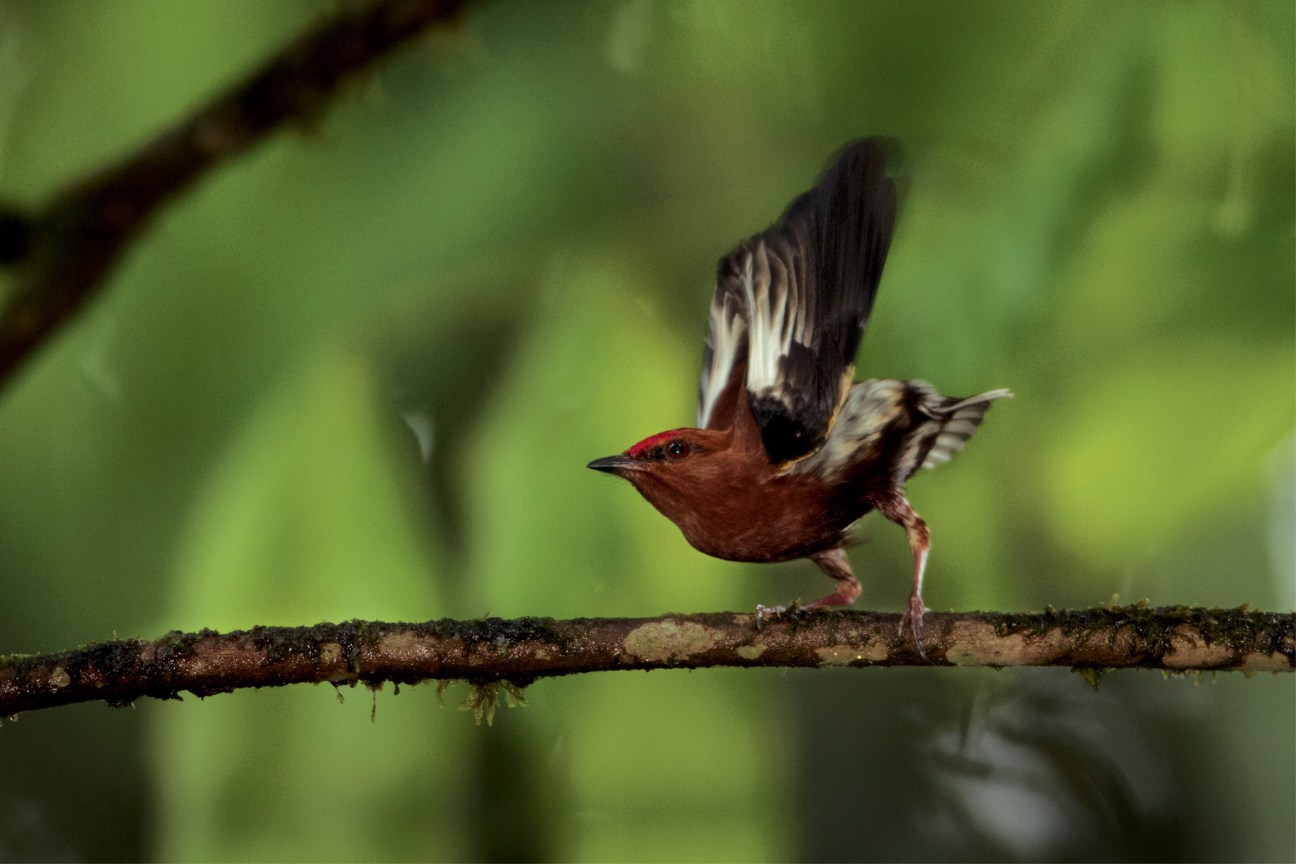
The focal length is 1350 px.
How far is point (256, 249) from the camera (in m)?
0.280
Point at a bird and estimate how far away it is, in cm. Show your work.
Position in the image: (802, 398)
Edge pixels: (760, 623), (849, 145)
Span in the image = sqrt((849 - 760)^2 + (623 - 145)^2) = 486 px
Actual span ≈ 8.4 cm
Distance = focal length * actual span / span in the image = 1350 * 8.4 / 486 = 23.3 cm
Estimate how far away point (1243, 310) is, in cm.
27.4
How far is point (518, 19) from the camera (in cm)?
29.1
